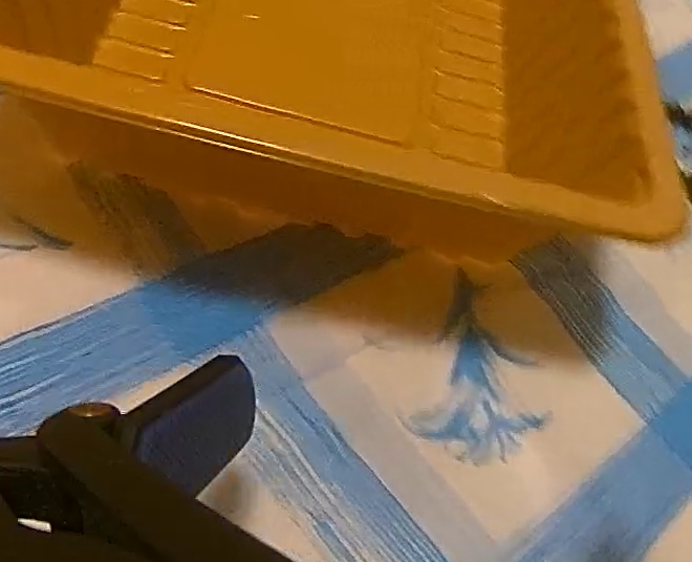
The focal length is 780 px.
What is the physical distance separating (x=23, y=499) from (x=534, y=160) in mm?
217

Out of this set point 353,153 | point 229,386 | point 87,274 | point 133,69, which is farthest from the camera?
point 133,69

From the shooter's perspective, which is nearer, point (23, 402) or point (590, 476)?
point (23, 402)

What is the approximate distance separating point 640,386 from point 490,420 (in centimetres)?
5.7

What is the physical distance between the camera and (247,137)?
0.183m

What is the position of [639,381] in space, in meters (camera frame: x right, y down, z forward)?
(0.096, 0.035, 0.245)

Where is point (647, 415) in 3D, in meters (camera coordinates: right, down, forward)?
(0.096, 0.046, 0.238)

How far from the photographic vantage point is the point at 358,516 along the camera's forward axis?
20.3cm

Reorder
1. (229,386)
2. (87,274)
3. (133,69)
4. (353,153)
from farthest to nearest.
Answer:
(133,69), (87,274), (353,153), (229,386)

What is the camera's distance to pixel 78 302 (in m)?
0.213

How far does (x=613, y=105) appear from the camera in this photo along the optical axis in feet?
0.771

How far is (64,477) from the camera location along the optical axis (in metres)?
0.090

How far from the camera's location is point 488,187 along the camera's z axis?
0.629ft

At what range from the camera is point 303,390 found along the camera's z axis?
219 millimetres

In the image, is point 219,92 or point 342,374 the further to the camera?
point 219,92

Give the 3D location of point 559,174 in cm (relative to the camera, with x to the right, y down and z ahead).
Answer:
(7.1, -3.5, 25.2)

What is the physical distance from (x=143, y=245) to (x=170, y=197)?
0.063 feet

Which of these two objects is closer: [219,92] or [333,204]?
[333,204]

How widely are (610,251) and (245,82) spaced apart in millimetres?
146

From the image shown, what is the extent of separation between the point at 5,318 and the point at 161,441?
11.5 centimetres

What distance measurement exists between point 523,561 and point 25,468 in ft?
0.499

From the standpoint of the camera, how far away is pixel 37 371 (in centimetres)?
20.0

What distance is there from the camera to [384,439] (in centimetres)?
21.6
